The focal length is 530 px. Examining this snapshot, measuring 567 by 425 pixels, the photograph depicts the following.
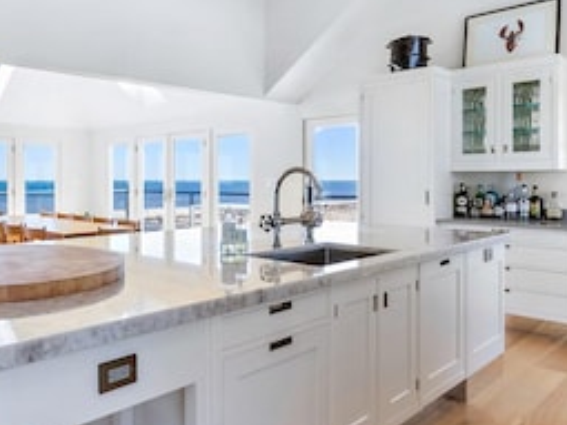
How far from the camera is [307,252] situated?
2.73 metres

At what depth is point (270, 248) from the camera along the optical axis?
2565 millimetres

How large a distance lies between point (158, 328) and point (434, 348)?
1.79 m

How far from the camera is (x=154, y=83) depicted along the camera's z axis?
517cm

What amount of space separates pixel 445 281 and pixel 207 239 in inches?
45.8

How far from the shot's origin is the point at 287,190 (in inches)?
278

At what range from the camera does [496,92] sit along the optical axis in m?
5.13

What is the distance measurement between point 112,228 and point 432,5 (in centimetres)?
414

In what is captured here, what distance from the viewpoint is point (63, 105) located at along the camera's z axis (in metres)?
8.43

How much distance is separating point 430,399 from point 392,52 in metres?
3.52

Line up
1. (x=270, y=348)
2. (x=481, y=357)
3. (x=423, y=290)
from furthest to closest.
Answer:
(x=481, y=357) > (x=423, y=290) > (x=270, y=348)

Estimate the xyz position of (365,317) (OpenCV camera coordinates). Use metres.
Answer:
(0.28, 0.40, 2.24)

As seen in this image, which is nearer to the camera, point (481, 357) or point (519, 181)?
point (481, 357)

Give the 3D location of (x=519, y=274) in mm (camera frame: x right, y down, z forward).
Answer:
(1718, 464, 4774)

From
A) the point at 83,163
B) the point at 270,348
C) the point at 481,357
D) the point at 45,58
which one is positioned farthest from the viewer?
the point at 83,163

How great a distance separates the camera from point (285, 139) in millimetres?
7015

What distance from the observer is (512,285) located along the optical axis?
15.8 feet

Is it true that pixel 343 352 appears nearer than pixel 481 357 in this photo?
Yes

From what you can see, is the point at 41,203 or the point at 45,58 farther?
the point at 41,203

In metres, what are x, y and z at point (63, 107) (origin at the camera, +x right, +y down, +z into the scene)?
(-3.81, -1.80, 8.49)

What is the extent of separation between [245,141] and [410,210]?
2949 millimetres

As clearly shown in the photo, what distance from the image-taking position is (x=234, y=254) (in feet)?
7.04

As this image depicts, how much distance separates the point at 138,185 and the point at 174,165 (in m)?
0.89
